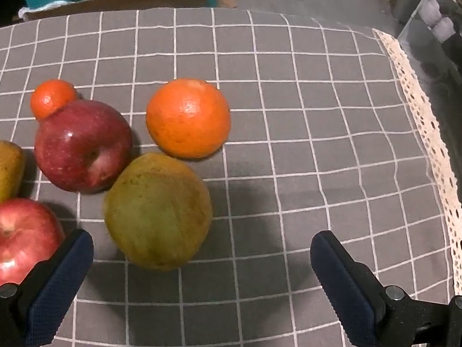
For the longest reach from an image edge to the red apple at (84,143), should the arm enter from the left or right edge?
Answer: Right
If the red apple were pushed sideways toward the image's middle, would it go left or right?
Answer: Right
